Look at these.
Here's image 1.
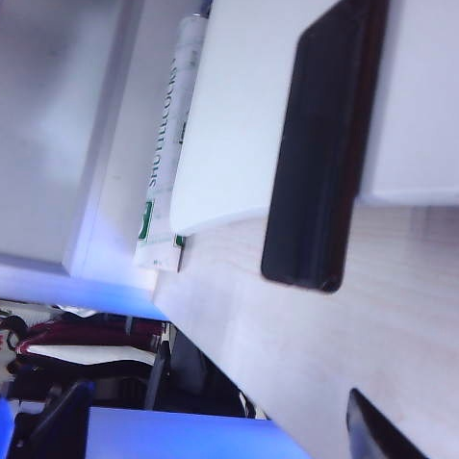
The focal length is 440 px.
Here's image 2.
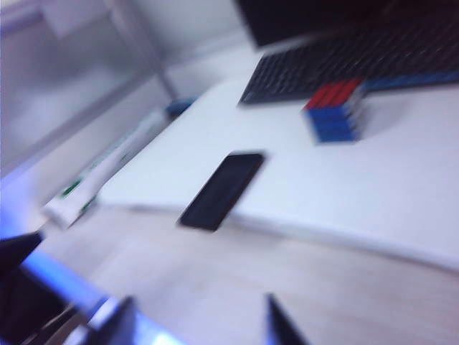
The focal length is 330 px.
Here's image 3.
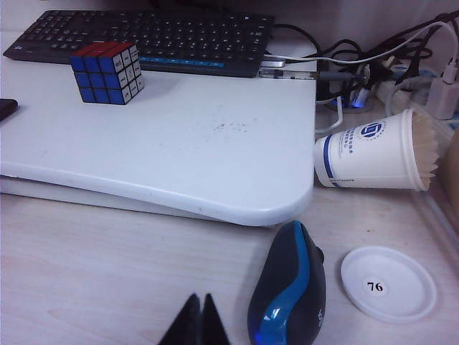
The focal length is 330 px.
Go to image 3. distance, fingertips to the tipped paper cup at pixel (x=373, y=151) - 246 millimeters.
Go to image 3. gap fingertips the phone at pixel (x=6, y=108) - 401 millimeters.
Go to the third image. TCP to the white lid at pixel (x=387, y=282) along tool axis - 116 millimeters.
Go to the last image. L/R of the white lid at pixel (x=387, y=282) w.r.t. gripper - Right.
